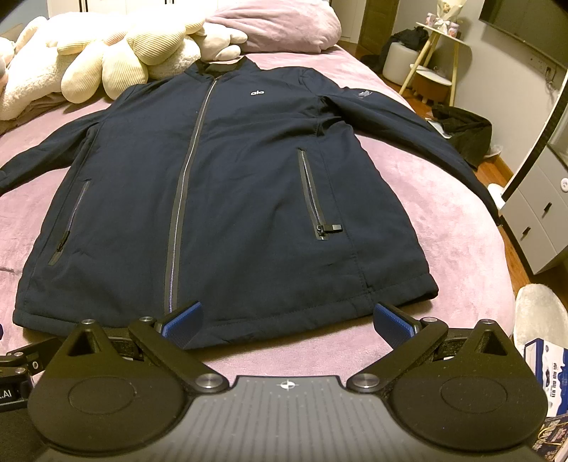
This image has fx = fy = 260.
Tell me how far it is between the mauve pillow @ [284, 25] and the spot at pixel [361, 82]. Report lengths in inches.
15.3
How far is the spot at pixel [153, 67] located from the spot at pixel [314, 327] (inches)?
30.2
How far is the spot at pixel [75, 282] away from the spot at pixel [435, 184] (inches)?
20.8
